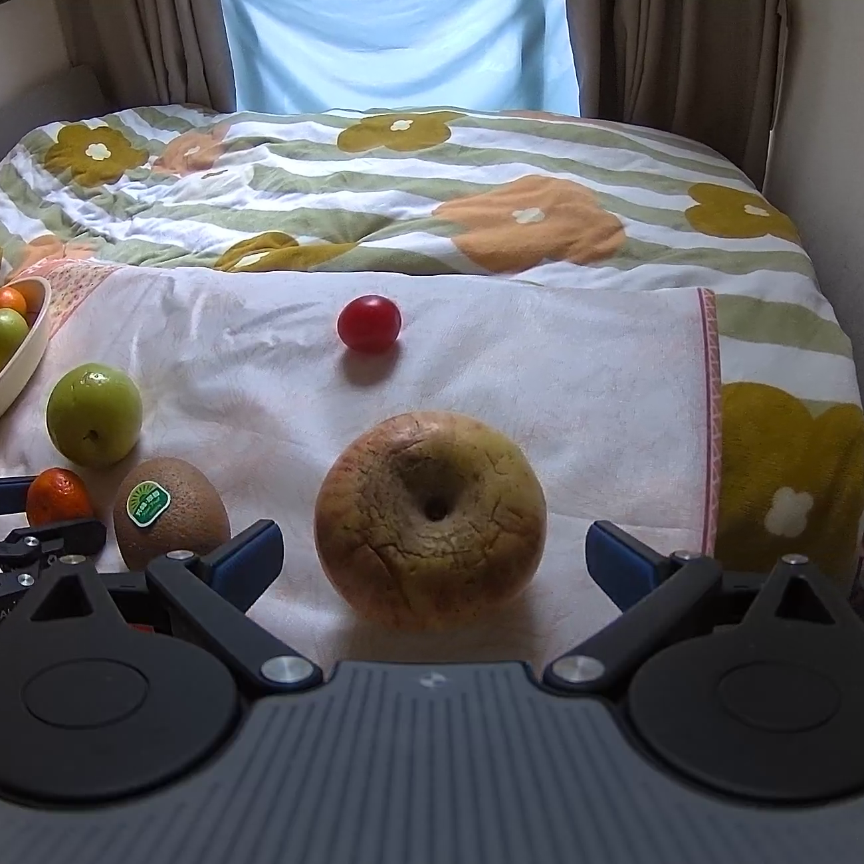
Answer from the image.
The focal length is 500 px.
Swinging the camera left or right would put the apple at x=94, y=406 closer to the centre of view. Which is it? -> Left
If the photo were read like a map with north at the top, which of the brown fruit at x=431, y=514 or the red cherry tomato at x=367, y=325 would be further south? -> The brown fruit
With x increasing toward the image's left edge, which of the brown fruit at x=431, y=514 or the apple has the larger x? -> The apple
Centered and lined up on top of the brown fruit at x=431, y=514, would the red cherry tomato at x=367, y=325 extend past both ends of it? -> No
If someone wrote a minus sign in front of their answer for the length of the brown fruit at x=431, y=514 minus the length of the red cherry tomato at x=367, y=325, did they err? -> Yes
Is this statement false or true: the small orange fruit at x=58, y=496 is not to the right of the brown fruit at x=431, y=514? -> True
